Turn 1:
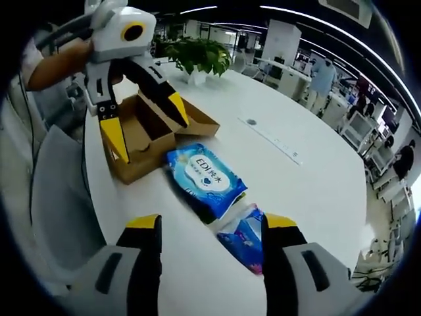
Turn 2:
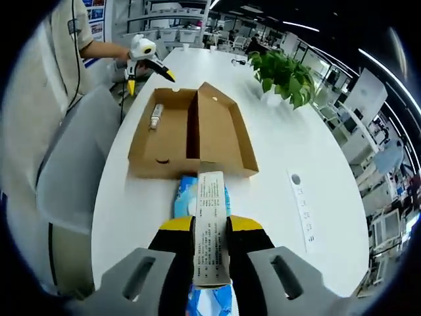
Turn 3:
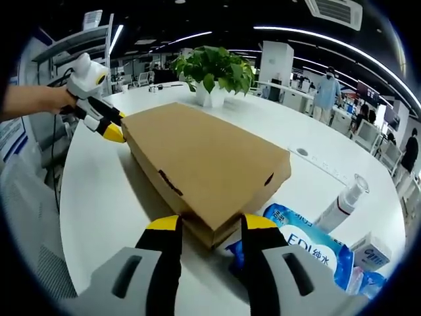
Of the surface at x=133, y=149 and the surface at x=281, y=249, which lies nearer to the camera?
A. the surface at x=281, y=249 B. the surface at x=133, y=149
A
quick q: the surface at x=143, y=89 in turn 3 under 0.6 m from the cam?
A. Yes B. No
B
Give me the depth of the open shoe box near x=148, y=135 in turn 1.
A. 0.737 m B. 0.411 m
B
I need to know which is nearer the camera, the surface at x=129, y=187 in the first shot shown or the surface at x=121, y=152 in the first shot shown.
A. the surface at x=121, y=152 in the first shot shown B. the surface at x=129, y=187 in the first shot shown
A
